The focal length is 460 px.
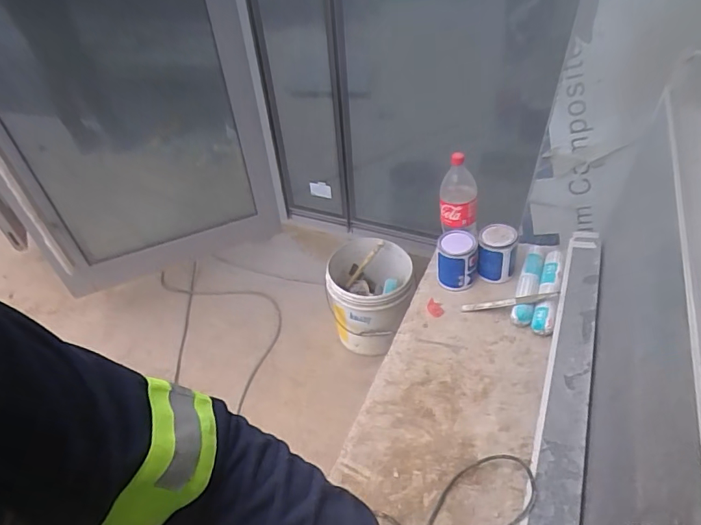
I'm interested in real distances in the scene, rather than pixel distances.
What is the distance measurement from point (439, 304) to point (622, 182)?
0.630m

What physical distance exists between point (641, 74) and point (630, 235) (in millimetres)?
407

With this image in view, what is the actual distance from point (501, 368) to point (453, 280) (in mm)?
283

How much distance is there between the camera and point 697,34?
1.117m

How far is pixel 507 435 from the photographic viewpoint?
2.910 ft

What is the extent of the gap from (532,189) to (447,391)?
0.782m

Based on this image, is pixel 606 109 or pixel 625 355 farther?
pixel 606 109

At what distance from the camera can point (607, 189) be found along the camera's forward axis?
1.318 m

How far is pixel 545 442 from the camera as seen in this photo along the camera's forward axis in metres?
0.822

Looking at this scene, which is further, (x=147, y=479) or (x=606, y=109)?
(x=606, y=109)

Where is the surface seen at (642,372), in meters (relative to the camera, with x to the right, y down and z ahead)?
(0.565, 0.214, 0.862)

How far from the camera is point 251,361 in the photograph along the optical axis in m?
1.969

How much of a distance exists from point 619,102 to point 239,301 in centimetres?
160.5

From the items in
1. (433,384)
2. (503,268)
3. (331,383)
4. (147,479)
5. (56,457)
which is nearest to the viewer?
(56,457)

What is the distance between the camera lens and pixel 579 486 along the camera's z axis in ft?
2.451

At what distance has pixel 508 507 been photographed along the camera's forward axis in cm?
78.4

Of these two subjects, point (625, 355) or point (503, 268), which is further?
point (503, 268)

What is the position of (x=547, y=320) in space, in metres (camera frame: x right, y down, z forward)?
(0.460, 0.138, 1.057)

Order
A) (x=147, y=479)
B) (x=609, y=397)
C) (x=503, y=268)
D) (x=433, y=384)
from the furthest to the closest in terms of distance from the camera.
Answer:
(x=503, y=268)
(x=433, y=384)
(x=609, y=397)
(x=147, y=479)

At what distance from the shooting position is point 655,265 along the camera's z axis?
1.047 metres

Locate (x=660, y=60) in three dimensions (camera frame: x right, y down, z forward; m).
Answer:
(0.772, -0.502, 1.157)

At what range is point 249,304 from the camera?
6.840 ft

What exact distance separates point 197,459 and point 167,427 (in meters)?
0.029
